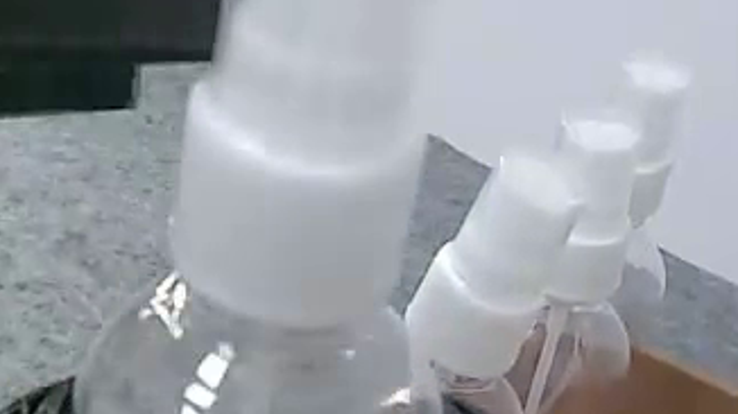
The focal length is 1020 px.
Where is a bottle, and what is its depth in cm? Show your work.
Location: (474, 313)
Endpoints: (427, 273), (544, 301)
Size in pixels = √((544 − 427)² + (301 − 273)²) = 120 px
Actual size ≈ 2.2 cm
Distance = focal length × actual size ÷ size in pixels = 1020 × 2.2 ÷ 120 = 18.7 cm
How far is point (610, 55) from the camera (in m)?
0.461
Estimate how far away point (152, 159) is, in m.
0.459
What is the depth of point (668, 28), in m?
0.442
